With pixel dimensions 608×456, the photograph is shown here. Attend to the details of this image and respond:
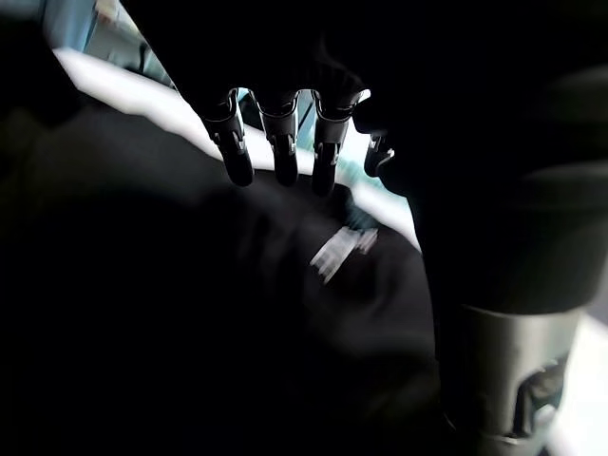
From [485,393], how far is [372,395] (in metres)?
0.10

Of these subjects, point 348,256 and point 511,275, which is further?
point 348,256

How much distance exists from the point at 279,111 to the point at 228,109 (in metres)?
0.03

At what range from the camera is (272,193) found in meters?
0.23

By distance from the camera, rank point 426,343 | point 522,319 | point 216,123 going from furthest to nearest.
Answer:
point 426,343 > point 216,123 > point 522,319

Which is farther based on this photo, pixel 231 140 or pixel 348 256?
pixel 348 256

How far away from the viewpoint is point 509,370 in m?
0.08

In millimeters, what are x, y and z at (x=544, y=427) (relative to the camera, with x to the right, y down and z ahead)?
(72, 59, 88)

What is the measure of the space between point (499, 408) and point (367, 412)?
0.10 meters

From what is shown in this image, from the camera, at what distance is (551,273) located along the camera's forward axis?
2.41 inches

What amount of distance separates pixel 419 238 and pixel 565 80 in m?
0.04

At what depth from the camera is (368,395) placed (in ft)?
0.57

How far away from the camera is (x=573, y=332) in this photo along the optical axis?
70mm

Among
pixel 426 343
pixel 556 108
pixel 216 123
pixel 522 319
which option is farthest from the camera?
pixel 426 343

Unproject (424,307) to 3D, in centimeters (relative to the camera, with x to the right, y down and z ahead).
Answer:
(7.9, 4.9, 20.2)

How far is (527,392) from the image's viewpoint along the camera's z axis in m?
0.08

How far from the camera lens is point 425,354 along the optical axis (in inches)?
7.29

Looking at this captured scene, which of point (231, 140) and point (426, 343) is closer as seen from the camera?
point (231, 140)

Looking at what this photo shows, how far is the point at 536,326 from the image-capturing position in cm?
6.8

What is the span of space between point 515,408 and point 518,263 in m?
0.05

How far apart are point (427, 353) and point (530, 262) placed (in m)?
0.14

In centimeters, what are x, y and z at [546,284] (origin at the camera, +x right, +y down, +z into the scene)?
(5.1, 1.0, 6.3)

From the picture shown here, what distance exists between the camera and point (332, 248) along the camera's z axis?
0.22 m
